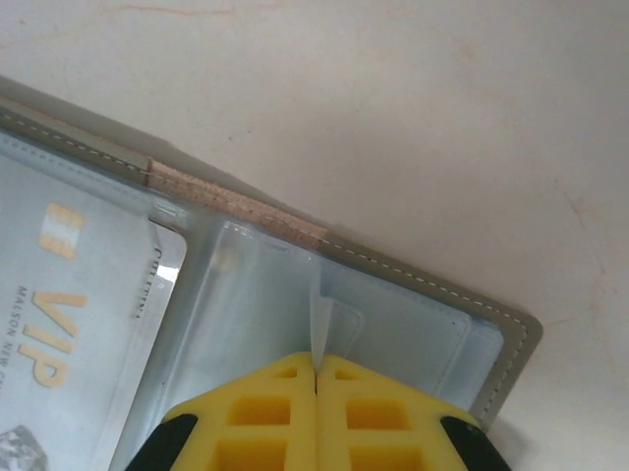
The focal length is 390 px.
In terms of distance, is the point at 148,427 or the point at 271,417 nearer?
the point at 271,417

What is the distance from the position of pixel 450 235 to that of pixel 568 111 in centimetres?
3.8

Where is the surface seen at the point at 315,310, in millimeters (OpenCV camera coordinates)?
(1, 18, 93)

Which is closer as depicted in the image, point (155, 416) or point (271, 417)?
point (271, 417)

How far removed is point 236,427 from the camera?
0.061 metres

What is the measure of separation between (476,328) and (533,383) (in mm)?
23

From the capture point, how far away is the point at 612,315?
9.4 centimetres

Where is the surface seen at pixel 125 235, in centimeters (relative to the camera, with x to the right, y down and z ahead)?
(-4.4, 0.0, 9.0)

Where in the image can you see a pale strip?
(319,325)

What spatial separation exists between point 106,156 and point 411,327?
0.278 ft

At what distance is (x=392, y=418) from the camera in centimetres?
7.1

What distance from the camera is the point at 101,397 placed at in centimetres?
9.6

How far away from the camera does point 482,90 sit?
0.282 feet

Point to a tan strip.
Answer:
(236, 204)

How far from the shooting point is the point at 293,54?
0.284 feet

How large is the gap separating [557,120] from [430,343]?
59 mm

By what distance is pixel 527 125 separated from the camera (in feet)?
0.285

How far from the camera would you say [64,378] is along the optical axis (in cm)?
9.5
